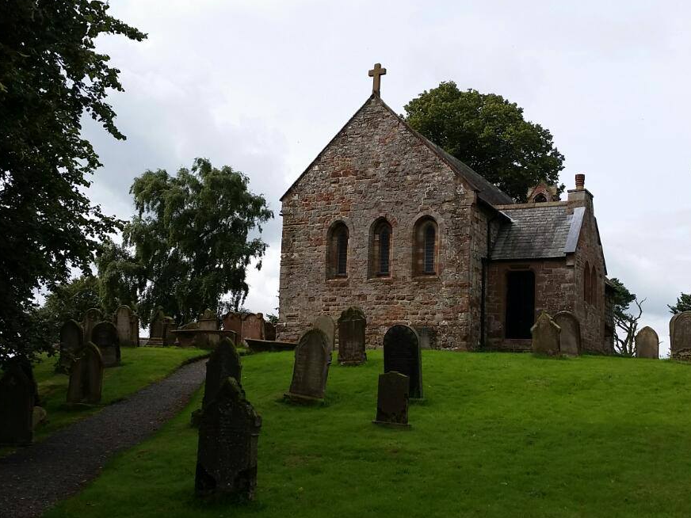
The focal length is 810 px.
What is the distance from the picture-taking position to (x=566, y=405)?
1762cm

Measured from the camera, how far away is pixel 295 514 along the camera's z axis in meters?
11.0

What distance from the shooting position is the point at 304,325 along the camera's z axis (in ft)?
101

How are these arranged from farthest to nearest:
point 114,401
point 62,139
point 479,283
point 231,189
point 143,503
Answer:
point 231,189 > point 479,283 > point 114,401 > point 62,139 > point 143,503

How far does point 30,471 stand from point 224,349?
4.69 metres

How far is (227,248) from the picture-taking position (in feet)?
145

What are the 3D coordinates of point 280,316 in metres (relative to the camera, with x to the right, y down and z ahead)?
(-2.49, 2.22, 31.50)

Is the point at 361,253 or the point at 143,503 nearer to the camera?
the point at 143,503

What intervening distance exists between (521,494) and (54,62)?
9.91m

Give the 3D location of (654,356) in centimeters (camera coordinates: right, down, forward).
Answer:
(985, 310, 2580)

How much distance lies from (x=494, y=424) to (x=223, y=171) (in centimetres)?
3267

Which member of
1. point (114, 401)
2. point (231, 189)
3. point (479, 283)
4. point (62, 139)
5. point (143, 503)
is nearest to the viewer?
point (143, 503)

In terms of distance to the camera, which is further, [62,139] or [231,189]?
[231,189]

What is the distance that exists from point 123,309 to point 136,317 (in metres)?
1.09

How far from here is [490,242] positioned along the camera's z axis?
30606 millimetres

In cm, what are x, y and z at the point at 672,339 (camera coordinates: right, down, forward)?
(925, 228, 2288)

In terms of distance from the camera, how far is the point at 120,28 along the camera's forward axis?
1657 centimetres

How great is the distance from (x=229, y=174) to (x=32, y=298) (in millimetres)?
30098

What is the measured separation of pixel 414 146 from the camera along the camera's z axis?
29995mm

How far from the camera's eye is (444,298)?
2851 centimetres

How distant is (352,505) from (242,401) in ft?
6.93

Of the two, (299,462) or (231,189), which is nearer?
(299,462)

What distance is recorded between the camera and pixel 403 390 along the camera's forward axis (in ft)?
52.2
